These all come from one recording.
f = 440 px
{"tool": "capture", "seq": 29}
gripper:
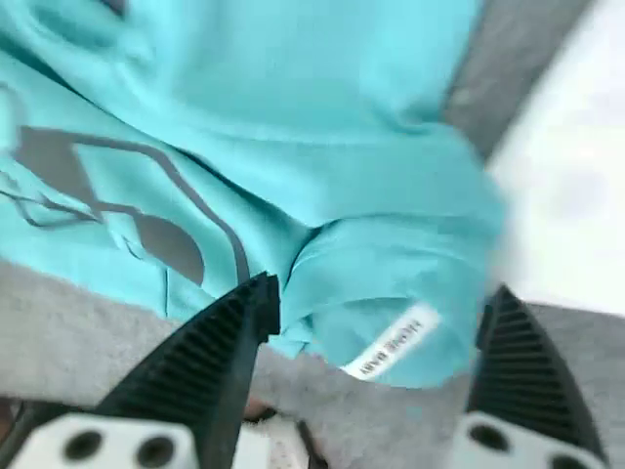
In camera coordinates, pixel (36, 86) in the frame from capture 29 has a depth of 15.7 centimetres.
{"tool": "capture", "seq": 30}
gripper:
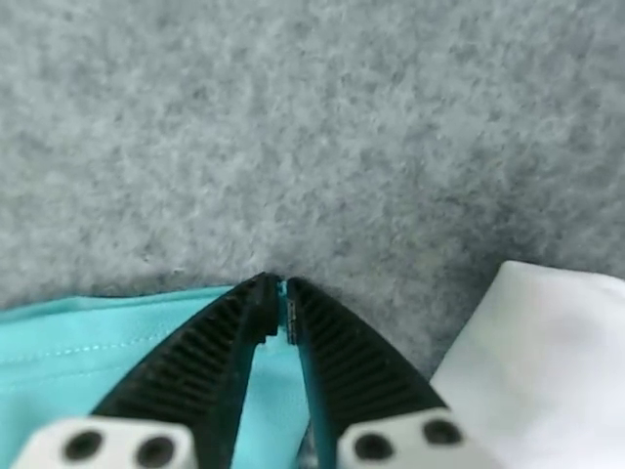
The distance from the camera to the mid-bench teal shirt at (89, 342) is 12.2 centimetres.
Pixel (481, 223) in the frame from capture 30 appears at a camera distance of 11.2 centimetres.
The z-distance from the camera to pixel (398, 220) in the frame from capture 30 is 11.3 centimetres.
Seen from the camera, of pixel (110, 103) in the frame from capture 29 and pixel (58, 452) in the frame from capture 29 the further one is pixel (110, 103) in the frame from capture 29.
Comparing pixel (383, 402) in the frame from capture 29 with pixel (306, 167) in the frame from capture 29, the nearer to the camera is pixel (306, 167) in the frame from capture 29.
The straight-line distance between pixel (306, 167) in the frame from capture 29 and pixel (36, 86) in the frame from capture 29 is 10.1 centimetres.
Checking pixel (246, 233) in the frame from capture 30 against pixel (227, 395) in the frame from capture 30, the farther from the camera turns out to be pixel (246, 233) in the frame from capture 30.
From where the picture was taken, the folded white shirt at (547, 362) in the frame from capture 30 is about 10.8 centimetres away.
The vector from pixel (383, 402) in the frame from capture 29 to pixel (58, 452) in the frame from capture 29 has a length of 20.8 centimetres.
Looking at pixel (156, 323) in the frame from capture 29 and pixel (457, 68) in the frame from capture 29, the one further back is pixel (156, 323) in the frame from capture 29.
